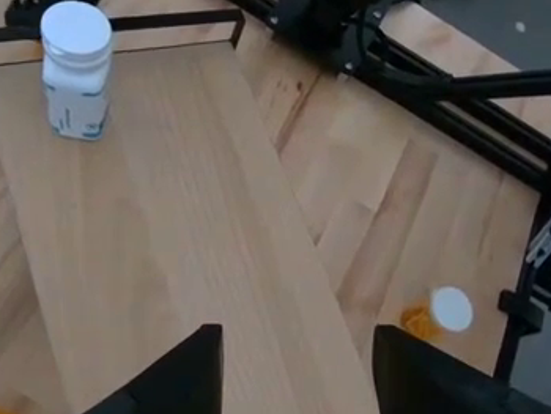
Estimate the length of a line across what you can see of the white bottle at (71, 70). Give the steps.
Physical size ≈ 3.9 cm
Endpoints: (43, 70), (109, 70)
Size in the image = 109 - 43 = 66 px
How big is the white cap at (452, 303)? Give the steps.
Physical size ≈ 4.4 cm
Endpoints: (452, 287), (452, 331)
Size in the image = 331 - 287 = 44 px
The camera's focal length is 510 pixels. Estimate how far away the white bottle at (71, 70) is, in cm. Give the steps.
Depth = focal length * physical size / size in the image = 510 * 3.9 / 66 = 30.1 cm
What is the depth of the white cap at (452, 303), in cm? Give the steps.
Depth = focal length * physical size / size in the image = 510 * 4.4 / 44 = 51.0 cm
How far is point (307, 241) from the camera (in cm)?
38.7
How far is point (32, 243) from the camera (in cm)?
33.0
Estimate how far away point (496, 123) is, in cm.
67.2
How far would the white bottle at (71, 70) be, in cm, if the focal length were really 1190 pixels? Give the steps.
Depth = focal length * physical size / size in the image = 1190 * 3.9 / 66 = 70.3 cm
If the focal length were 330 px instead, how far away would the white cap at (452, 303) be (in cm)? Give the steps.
Depth = focal length * physical size / size in the image = 330 * 4.4 / 44 = 33.0 cm
